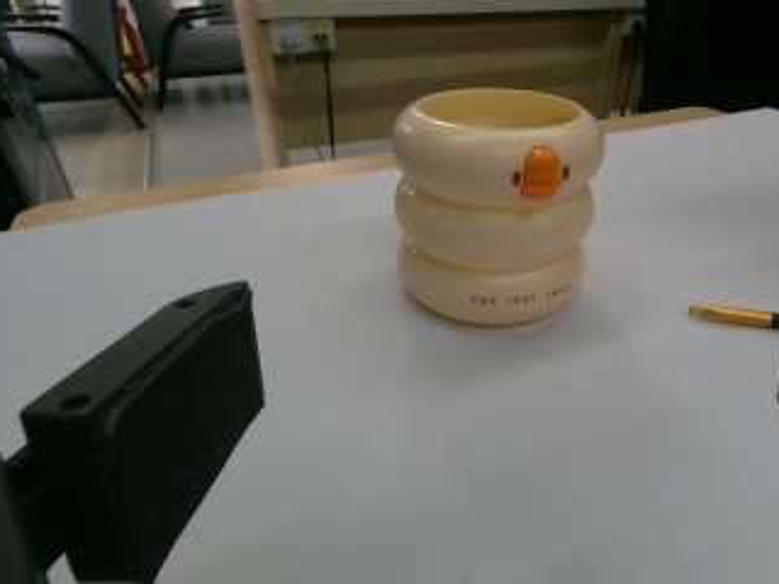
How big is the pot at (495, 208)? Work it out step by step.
Physical span ≈ 9.6 cm
Edge pixels: (395, 206), (592, 206)
Apparent span = 592 − 395 = 197 px
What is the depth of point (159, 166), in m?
2.432
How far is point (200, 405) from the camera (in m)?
0.075
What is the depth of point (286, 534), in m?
0.173
